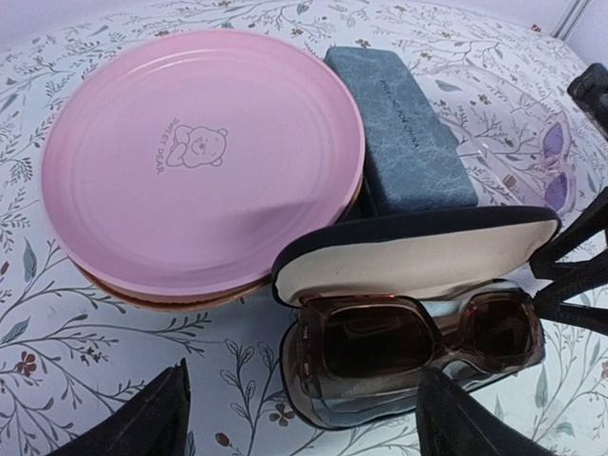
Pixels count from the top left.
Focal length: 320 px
Find the gripper displacement, left-right and up-down in the camera view, that aligns it with the pale pinkish sunglasses at pixel (546,142). (Unit: centimeters)
Answer: right: 25.0, up: 5.0
The grey-blue case at pixel (404,133): offset from the fingertips, in the hand frame (centimeters)?
Answer: right: 6.5, up: 5.5, forward: 13.9
Shift needed to aim at the pink plate at pixel (200,153), excluding any forward motion (centimeters)?
Answer: left: 6.2, up: 4.4
After a 4.4 centimeters push forward along its pointing axis, is the end effector still shy of the reddish-brown sunglasses at pixel (418,343)?
Answer: no
Give the along-axis distance from the fingertip plane to the pink plate at pixel (200,153). (Unit: centimeters) Just the number.
Answer: 12.7
Check whether the end effector's approach axis comes within 2.5 centimeters of the reddish-brown sunglasses at pixel (418,343).
Answer: no
How far is the pale pinkish sunglasses at pixel (546,142) from me, looking through this camera (centimeters)? Just the number.
Answer: 26.0
